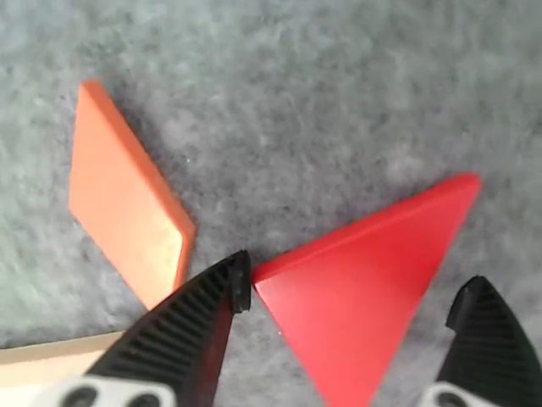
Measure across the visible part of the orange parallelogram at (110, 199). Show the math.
Real size ~ 2.8 cm
Edge pixels: (78, 221), (156, 169)
Apparent size = sqrt((156 - 78)**2 + (221 - 169)**2) = 94 px
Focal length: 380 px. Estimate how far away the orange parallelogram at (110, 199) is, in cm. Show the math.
Distance from the camera = focal length * real size / apparent size = 380 * 2.8 / 94 = 11.3 cm
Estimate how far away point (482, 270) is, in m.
0.12
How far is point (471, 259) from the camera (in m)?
0.12
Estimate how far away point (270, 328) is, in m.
0.13
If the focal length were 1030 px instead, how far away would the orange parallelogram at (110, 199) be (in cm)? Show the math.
Distance from the camera = focal length * real size / apparent size = 1030 * 2.8 / 94 = 30.7 cm
